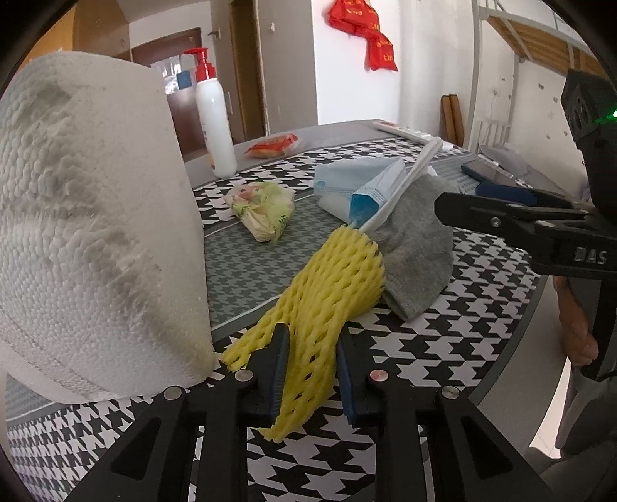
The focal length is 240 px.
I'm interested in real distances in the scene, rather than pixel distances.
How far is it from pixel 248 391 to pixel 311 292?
0.183ft

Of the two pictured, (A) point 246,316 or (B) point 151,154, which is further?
(A) point 246,316

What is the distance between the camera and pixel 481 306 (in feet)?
0.459

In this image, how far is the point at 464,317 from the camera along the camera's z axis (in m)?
0.136

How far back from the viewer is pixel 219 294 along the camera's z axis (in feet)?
0.535

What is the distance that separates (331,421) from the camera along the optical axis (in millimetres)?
102

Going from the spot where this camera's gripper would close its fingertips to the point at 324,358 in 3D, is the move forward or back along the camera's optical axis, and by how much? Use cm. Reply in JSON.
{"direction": "back", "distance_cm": 3.4}

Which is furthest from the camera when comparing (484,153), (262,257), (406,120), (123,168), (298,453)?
(406,120)

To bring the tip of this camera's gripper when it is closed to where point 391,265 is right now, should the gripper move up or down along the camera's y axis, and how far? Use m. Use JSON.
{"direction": "up", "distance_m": 0.037}

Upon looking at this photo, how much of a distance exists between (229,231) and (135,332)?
157 millimetres

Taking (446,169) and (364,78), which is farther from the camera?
(364,78)

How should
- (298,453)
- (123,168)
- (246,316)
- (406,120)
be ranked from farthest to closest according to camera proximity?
(406,120), (246,316), (298,453), (123,168)

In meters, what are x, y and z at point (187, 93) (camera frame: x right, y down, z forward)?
(-1.763, -2.510, 2.375)

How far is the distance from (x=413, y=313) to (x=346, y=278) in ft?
0.196

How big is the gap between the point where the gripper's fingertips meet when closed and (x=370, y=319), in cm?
3.9

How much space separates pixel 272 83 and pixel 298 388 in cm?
197.7

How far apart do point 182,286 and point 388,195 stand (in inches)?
5.56

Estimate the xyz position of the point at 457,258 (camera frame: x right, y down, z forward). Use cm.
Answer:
(12.4, -0.9, 17.4)

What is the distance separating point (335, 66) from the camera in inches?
39.19

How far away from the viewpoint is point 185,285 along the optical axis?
114 millimetres

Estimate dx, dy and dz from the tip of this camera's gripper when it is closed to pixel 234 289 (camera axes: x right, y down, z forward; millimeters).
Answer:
(-54, -20, 35)

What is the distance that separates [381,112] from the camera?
53.69 inches

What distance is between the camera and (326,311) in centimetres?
10.3

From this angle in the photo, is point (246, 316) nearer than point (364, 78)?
Yes

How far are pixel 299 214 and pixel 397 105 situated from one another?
1750mm

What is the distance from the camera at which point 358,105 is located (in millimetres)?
1246

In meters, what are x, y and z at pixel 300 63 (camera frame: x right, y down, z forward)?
(-0.062, -1.237, 1.039)
